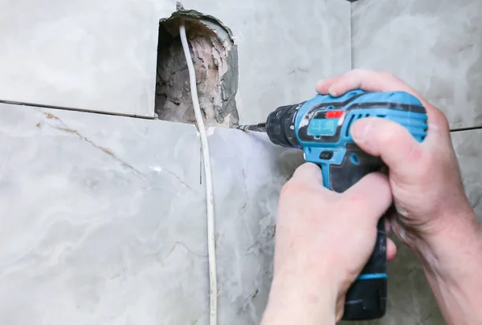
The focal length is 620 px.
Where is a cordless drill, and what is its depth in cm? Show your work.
Location: (347, 165)
Edge pixels: (334, 98), (376, 318)
Size in pixels = sqrt((376 - 334)^2 + (318 - 98)^2) = 224 px
Physical size ≈ 19.9 cm
Depth = focal length * physical size / size in pixels = 620 * 19.9 / 224 = 55.1 cm
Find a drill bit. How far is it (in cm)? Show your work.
Location: (253, 127)
Edge pixels: (236, 127), (265, 127)
Size in pixels = 265 - 236 = 29 px
Physical size ≈ 3.2 cm
Depth = focal length * physical size / size in pixels = 620 * 3.2 / 29 = 68.4 cm
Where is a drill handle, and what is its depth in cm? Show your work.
Location: (375, 268)
Edge pixels: (346, 148), (373, 318)
Size in pixels = sqrt((373 - 346)^2 + (318 - 148)^2) = 172 px
Physical size ≈ 14.9 cm
Depth = focal length * physical size / size in pixels = 620 * 14.9 / 172 = 53.7 cm
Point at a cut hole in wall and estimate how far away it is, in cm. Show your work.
Location: (206, 67)
Edge pixels: (189, 10), (206, 126)
Size in pixels = sqrt((206 - 189)^2 + (126 - 10)^2) = 117 px
Physical size ≈ 14.1 cm
Depth = focal length * physical size / size in pixels = 620 * 14.1 / 117 = 74.7 cm
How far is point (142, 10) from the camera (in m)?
0.630
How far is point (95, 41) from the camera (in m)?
0.597
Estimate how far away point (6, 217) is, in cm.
54.1
